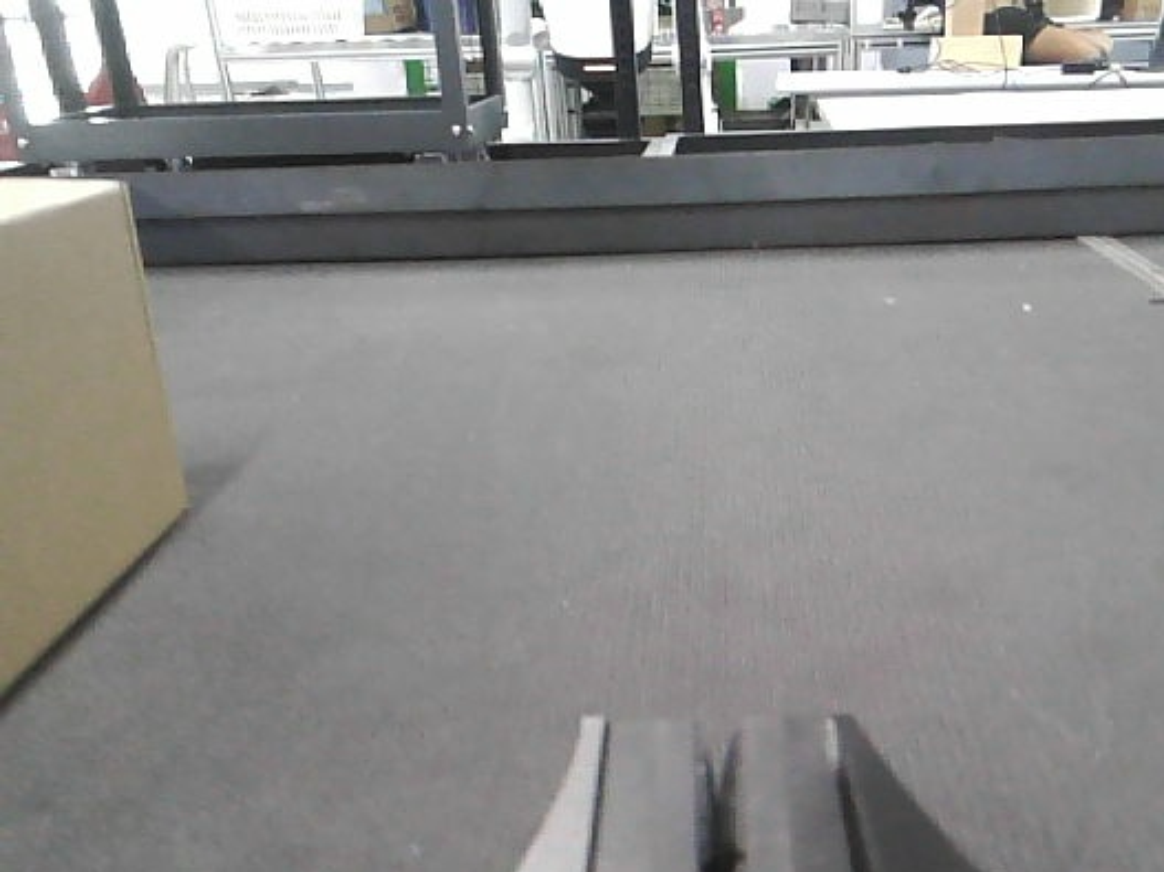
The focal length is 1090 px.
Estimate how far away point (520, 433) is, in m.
0.600
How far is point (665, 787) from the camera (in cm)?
10.0
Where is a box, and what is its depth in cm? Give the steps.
Location: (78, 409)
Endpoints: (93, 182), (93, 605)
Span in pixels = 605 - 182 = 423 px
True span ≈ 16.8 cm
Depth = focal length · true span / span in pixels = 1090 · 16.8 / 423 = 43.3 cm
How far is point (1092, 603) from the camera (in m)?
0.413
